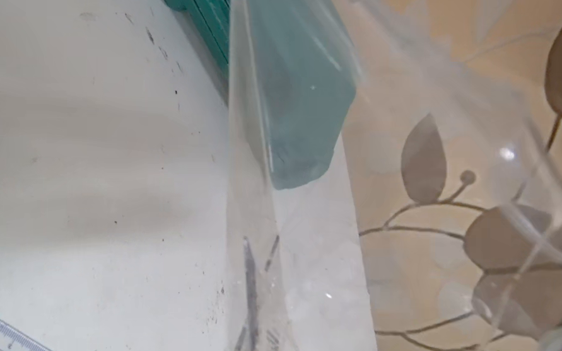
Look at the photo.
**Could you check which is nearer to the camera, point (187,90) or point (485,21)?**
point (187,90)

**Could you check which is nearer to the camera, point (24,292) or point (67,165)?**
point (24,292)

**Could you check which is nearer to the camera, point (546,8) or point (0,219)?**
point (0,219)

**Could you estimate how far point (82,126) is from the camera?**
24.1 cm

**Next, the distance between point (82,126) and point (485,21).**
51.1 cm

**Point (67,165) from point (0,219), distance?**
4.8 cm

